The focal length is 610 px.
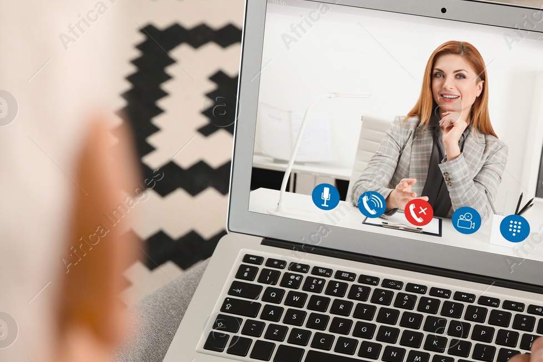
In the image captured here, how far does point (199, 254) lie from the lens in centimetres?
156

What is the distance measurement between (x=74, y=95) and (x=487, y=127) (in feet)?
1.72

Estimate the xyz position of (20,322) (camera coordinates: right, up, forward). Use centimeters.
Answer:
(-11, -6, 27)

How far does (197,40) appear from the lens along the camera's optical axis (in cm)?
192

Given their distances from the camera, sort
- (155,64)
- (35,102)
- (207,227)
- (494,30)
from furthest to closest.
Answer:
(155,64) → (207,227) → (494,30) → (35,102)

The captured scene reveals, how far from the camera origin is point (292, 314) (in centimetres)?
70

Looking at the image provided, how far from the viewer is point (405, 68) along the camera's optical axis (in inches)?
27.4

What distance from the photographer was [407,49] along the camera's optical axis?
70 centimetres

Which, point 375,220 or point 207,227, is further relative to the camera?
point 207,227

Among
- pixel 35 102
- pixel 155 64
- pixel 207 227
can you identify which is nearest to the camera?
pixel 35 102

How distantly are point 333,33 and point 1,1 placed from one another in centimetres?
52

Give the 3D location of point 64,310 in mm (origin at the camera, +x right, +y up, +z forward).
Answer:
(-106, -67, 323)

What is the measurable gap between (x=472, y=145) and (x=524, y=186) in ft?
0.25

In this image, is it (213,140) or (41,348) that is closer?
(41,348)

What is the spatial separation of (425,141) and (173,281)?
38 cm

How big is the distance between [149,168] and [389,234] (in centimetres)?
108

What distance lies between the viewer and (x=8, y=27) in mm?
229

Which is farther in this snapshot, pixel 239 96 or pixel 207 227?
pixel 207 227

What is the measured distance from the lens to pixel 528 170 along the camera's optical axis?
664 mm

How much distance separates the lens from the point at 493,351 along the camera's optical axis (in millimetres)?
632

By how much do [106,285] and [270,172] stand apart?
0.36 metres

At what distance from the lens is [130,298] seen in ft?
4.70

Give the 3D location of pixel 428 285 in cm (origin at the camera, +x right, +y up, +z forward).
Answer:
(19, -12, 70)
